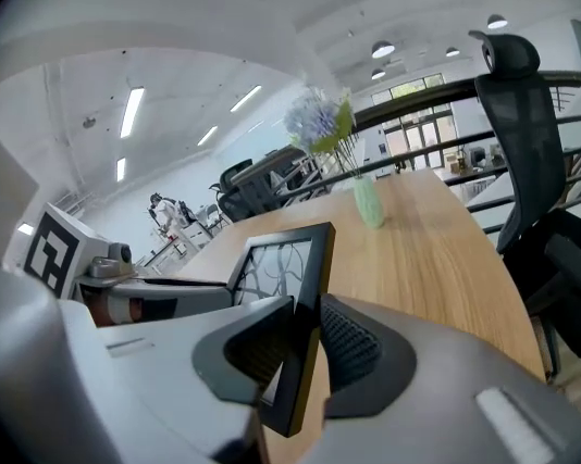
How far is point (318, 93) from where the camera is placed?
0.704 ft

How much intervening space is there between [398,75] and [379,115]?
699.6 cm

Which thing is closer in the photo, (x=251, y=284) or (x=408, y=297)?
(x=251, y=284)

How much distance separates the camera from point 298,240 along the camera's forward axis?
146 mm

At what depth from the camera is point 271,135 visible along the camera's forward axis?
5068 mm

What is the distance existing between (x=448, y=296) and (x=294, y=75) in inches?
135.38

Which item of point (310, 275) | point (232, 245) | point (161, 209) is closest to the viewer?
point (310, 275)

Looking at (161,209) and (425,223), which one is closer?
(425,223)

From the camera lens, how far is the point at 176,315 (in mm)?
119

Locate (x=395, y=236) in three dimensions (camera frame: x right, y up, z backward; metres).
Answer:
(0.222, -0.013, -0.308)

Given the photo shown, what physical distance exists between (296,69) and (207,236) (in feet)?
10.383

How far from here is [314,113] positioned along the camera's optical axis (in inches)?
8.21

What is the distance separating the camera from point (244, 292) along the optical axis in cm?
15.3

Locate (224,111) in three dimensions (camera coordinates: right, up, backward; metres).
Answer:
(-2.351, 4.020, -4.619)

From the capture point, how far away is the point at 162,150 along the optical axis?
477.1 cm

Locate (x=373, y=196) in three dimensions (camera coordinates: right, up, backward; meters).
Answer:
(0.181, 0.077, -0.324)

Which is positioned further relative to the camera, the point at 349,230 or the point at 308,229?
the point at 349,230

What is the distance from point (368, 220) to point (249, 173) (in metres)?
0.770

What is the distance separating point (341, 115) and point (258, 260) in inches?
9.10

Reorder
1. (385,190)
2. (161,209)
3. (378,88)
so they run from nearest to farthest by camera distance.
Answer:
1. (385,190)
2. (161,209)
3. (378,88)

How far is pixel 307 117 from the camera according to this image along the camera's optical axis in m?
0.216

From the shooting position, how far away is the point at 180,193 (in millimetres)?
5614
